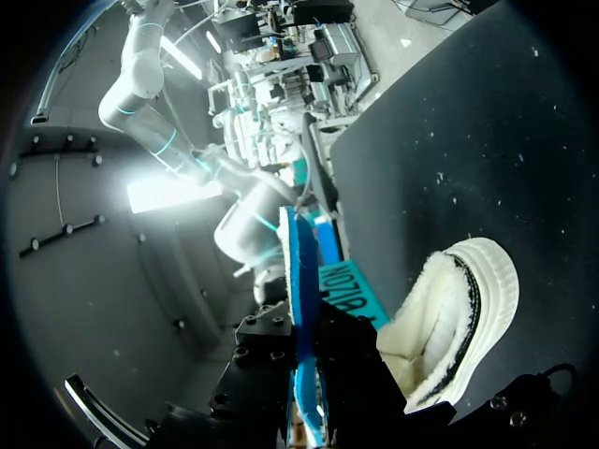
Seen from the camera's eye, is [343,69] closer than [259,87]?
Yes

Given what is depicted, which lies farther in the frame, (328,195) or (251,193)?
(328,195)

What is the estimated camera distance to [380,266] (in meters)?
0.391

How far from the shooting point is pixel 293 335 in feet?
0.264

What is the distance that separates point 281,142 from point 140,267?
12.332 feet

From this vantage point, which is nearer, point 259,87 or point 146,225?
point 146,225

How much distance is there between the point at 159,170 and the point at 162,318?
2.205m

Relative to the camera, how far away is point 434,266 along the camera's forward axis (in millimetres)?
108

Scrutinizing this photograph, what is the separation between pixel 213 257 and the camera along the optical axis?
379.2 cm

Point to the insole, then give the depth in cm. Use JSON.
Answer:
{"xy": [304, 310], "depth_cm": 8.5}

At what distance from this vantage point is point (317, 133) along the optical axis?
1.173 metres

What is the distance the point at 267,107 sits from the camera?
313.6cm

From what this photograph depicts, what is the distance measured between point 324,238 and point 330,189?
0.450 metres

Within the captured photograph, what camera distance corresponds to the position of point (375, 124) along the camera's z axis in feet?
0.778

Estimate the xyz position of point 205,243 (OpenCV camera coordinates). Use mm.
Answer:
(-1963, 276, 3566)

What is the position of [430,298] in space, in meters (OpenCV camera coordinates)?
(0.086, 0.047, 0.110)

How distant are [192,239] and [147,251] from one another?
3.616ft

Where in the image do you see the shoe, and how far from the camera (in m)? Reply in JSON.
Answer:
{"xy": [459, 310], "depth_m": 0.082}

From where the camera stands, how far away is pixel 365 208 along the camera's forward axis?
410mm
